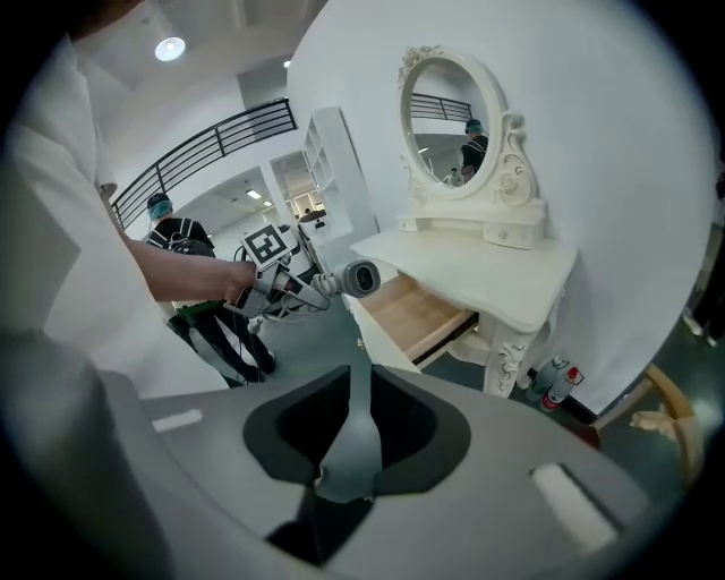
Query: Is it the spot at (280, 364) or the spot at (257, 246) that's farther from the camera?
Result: the spot at (280, 364)
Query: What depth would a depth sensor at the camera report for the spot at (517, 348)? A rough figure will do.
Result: 0.3 meters
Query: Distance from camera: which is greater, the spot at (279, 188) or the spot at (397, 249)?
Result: the spot at (279, 188)
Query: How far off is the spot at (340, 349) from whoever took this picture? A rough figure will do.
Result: 1.4 meters
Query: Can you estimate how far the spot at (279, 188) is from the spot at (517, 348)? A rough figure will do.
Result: 3.8 meters
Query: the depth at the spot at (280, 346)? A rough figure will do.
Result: 1.7 meters
